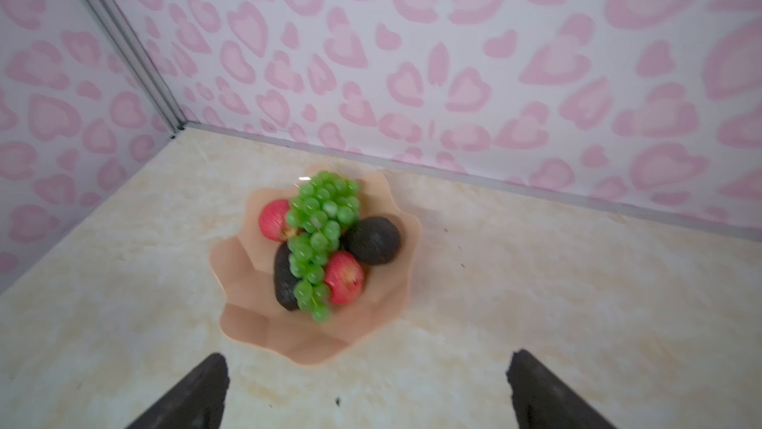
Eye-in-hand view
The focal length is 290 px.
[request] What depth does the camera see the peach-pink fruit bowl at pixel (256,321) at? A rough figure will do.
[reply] 32 cm
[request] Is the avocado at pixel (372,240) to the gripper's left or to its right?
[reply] right
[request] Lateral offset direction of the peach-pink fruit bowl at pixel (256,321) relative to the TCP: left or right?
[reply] left
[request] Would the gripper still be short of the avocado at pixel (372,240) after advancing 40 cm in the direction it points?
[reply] no
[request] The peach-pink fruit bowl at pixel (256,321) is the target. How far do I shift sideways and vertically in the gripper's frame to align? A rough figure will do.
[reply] 12 cm left / 16 cm down
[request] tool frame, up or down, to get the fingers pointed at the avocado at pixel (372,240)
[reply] down
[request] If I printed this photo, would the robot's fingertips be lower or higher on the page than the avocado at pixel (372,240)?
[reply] lower
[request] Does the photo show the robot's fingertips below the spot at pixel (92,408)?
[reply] no
